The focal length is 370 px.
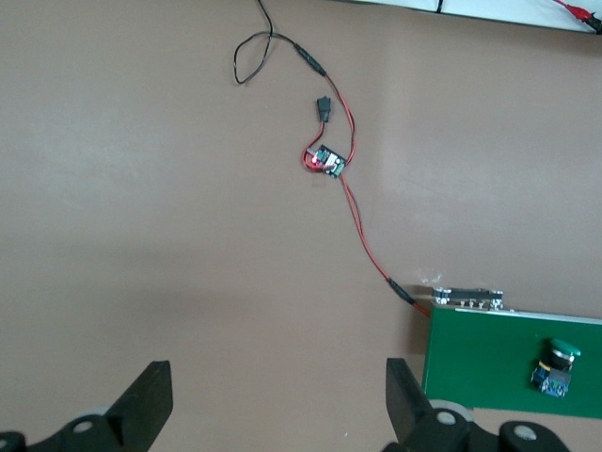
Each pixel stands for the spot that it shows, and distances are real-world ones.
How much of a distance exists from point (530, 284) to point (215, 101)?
0.603 metres

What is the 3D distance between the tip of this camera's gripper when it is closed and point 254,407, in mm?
515

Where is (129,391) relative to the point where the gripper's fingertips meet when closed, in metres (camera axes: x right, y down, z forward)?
(-0.050, -0.007, -0.040)

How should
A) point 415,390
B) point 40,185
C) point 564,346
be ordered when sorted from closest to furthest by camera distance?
point 415,390
point 564,346
point 40,185

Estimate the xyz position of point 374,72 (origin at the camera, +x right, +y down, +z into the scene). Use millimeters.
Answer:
(114, -252, 582)

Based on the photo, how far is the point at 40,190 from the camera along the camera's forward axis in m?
0.582

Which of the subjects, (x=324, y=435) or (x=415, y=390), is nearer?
(x=415, y=390)

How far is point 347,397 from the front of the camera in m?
0.618

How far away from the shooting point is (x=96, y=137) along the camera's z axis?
22.78 inches

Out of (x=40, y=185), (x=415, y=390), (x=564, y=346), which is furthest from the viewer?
(x=40, y=185)

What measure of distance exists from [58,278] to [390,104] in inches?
24.04

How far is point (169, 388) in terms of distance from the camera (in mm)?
149

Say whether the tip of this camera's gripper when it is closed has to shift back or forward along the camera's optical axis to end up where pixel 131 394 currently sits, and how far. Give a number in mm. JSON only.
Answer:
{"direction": "back", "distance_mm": 43}

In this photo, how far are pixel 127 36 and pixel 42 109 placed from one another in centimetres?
17.8

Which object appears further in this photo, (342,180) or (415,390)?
(342,180)

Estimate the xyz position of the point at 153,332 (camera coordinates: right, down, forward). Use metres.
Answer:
(-0.249, 0.170, 0.602)

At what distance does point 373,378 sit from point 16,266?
0.618m

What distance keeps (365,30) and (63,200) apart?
1.823ft

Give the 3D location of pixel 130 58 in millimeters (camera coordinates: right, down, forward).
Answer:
(-275, -271, 571)

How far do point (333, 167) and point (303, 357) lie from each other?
1.046ft

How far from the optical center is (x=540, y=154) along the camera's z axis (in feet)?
1.959

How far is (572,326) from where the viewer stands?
545 millimetres

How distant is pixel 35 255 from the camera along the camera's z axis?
23.15 inches

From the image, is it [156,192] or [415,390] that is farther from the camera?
[156,192]

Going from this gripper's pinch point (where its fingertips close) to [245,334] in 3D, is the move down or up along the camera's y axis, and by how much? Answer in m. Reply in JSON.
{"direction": "down", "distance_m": 0.112}

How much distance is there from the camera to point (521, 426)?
99 mm

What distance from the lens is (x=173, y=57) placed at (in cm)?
57.3
